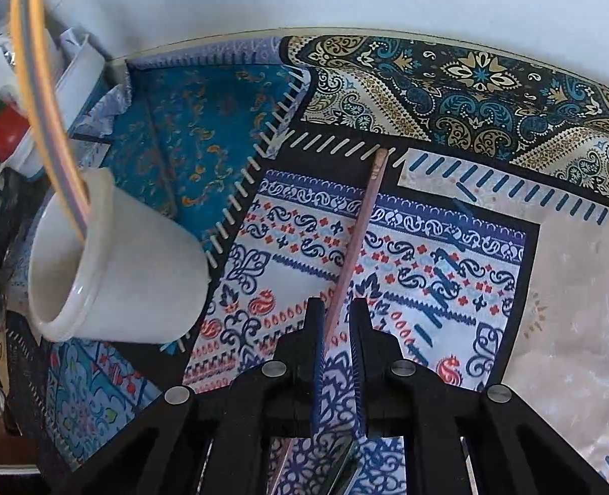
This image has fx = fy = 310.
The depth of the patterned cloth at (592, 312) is 11.1 cm.
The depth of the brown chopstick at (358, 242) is 16.7 cm.
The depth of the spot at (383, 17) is 14.6 cm.
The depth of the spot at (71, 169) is 12.1 cm.
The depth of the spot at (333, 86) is 20.8 cm.
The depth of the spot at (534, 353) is 11.9 cm.
